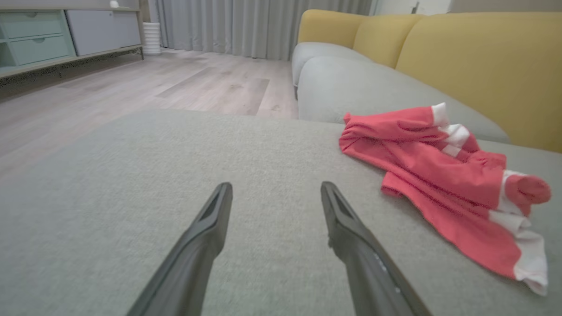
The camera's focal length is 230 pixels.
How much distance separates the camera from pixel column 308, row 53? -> 182.4 cm
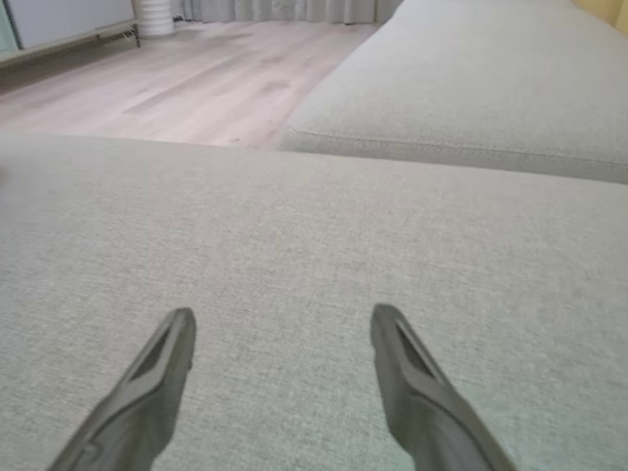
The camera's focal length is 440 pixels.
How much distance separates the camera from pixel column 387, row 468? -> 13.6 cm
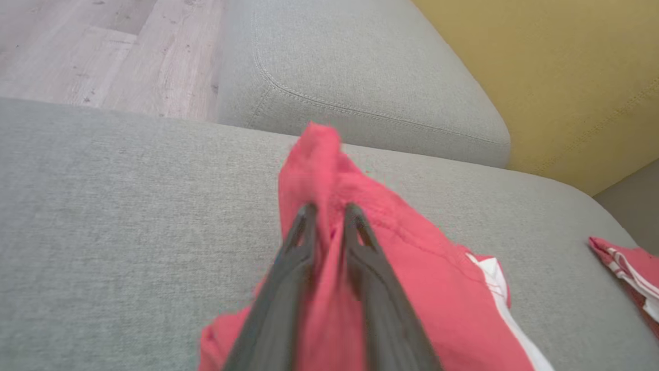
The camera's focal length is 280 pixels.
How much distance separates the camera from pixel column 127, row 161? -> 18.7 cm
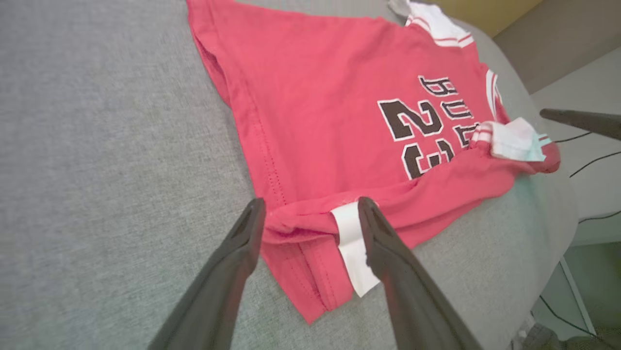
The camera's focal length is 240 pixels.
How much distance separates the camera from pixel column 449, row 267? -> 21.1 cm
